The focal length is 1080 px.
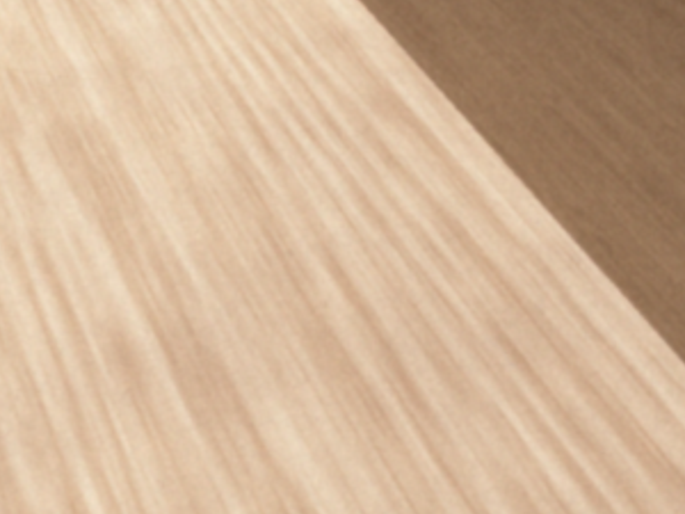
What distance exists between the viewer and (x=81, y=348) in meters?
0.31

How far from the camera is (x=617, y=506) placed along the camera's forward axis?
0.28 meters

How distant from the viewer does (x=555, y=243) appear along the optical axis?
0.35 meters

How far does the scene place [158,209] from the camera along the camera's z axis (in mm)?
353

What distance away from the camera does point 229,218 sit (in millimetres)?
351

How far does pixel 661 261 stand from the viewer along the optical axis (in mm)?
1318

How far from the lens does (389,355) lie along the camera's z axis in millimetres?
316

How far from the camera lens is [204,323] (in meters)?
0.32

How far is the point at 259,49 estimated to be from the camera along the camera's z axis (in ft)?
1.37
